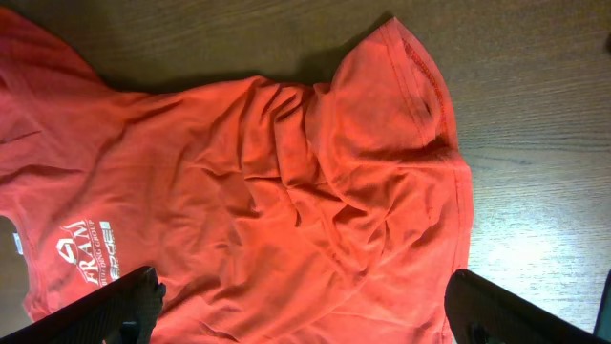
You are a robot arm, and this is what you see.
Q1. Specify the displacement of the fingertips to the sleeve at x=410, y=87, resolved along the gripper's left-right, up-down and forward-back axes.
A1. 9.4 cm to the right, 2.5 cm up, 20.8 cm forward

